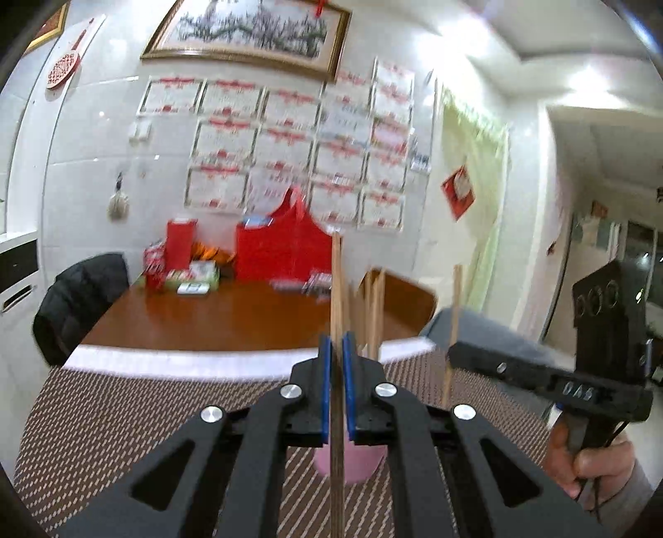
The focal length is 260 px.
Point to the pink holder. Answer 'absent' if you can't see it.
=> (x=352, y=462)
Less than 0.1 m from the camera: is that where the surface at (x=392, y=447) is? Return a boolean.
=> true
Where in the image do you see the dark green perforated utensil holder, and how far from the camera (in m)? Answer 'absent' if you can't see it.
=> absent
